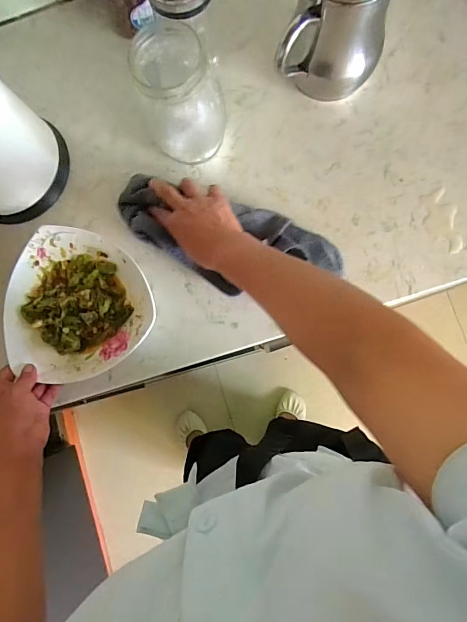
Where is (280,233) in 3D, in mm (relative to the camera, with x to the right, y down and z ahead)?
(57, -95, 461)

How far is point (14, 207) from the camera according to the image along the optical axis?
513mm

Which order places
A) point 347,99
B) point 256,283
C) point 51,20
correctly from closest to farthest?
point 256,283 < point 347,99 < point 51,20

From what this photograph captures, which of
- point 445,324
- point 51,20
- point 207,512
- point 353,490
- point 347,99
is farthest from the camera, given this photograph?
point 445,324

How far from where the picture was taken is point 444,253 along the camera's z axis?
0.487 meters

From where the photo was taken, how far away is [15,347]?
0.485 metres

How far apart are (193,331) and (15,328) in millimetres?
229

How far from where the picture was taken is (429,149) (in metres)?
0.504

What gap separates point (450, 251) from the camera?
0.488m

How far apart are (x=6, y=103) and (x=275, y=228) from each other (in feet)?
1.101

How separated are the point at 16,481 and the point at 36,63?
586mm

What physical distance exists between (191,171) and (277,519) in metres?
0.451

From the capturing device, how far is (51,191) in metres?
0.528

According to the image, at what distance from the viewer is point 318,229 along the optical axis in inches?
19.86

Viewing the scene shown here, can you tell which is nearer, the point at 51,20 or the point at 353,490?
the point at 353,490

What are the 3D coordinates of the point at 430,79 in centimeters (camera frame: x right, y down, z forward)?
(26.6, -31.4, 51.4)

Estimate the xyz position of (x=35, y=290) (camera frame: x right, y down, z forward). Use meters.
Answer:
(-0.263, -0.028, 0.505)

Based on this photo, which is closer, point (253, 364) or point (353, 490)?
point (353, 490)

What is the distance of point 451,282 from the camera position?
0.482 metres

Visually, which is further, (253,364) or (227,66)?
(253,364)

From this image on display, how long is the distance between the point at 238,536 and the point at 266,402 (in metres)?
1.026

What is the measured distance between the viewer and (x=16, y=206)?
1.684ft

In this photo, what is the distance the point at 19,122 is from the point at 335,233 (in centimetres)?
40.7
